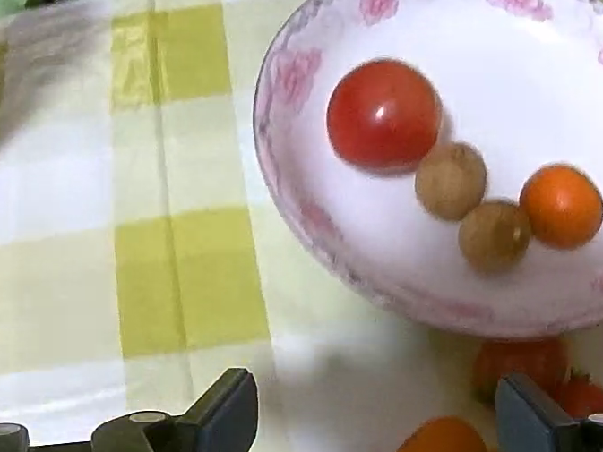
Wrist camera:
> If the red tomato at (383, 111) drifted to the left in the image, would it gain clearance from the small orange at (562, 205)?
yes
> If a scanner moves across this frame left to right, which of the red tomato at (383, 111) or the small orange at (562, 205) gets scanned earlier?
the red tomato
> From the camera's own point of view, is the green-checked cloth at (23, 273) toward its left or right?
left
